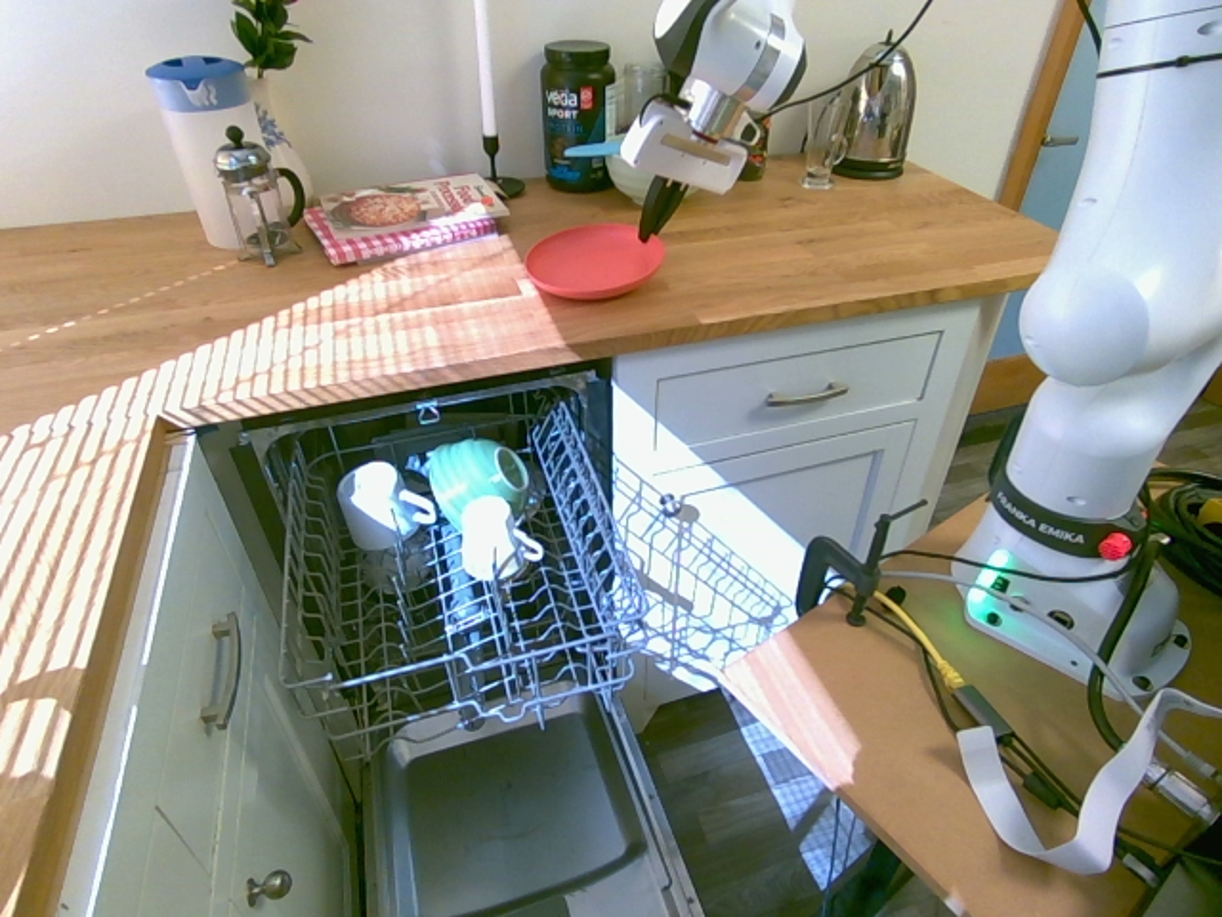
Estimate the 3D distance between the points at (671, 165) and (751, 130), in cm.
12.2
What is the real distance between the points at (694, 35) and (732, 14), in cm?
4.7
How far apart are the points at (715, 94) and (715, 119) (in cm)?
2.9
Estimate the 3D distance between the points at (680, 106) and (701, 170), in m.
0.100
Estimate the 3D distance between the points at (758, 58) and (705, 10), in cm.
8.4
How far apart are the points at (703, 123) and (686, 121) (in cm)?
2.2
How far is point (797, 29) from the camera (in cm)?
83.3
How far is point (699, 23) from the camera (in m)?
0.787
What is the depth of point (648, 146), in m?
0.941
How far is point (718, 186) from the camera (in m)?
1.055
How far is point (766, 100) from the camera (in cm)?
85.9
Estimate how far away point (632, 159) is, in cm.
94.6
